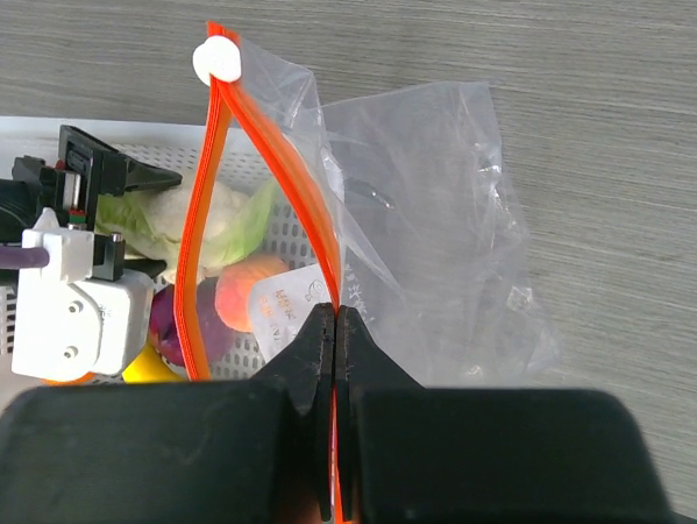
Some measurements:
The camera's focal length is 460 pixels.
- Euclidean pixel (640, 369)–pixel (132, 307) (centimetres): 34.8
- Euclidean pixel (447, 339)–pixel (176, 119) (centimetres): 31.4
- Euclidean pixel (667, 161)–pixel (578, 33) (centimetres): 11.1
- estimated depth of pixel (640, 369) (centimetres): 33.8
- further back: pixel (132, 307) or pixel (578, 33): pixel (578, 33)
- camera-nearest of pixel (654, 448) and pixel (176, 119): pixel (654, 448)
